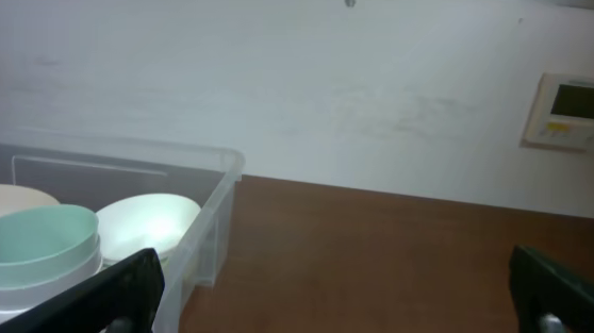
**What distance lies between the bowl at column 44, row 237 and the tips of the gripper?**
0.295 m.

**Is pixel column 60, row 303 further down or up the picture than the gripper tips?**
Down.

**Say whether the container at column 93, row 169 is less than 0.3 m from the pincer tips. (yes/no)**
no

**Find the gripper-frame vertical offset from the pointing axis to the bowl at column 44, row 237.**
Down 0.115 m.

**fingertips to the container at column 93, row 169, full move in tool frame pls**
Left 0.295 m, down 0.139 m, forward 0.299 m.

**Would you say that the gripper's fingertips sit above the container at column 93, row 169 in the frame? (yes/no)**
No.

